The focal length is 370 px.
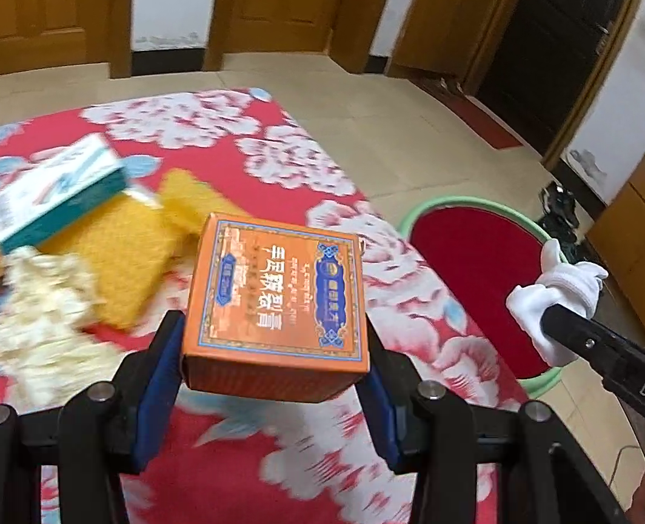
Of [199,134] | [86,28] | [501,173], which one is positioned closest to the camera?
[199,134]

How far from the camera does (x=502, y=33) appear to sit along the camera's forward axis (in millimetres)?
2089

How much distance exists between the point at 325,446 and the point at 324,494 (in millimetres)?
28

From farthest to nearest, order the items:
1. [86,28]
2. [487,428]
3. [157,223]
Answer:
[86,28] → [157,223] → [487,428]

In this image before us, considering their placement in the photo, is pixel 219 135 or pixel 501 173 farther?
pixel 501 173

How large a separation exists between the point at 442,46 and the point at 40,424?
2.657 m

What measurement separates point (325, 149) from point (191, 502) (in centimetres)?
136.1

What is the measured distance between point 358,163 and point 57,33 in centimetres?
151.4

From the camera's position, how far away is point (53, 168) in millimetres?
176

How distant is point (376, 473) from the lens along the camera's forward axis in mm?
185

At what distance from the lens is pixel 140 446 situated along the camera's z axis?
0.063 metres

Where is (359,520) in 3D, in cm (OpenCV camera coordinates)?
(2.5, 13.9, 16.5)

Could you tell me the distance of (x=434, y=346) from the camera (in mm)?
250

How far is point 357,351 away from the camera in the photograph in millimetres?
97

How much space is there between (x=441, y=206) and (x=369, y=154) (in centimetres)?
109.6

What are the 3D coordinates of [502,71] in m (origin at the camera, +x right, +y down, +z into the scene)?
(1.367, -1.323, 2.226)

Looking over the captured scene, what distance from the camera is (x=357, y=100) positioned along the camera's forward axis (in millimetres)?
1763

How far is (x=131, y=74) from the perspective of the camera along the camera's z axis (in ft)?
4.474

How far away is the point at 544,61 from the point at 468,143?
991mm

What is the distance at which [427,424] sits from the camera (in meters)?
0.075

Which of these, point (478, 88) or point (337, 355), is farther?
point (478, 88)

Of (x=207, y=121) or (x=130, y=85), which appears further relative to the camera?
(x=130, y=85)

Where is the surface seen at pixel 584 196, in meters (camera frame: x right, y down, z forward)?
(1.643, -0.345, 1.870)
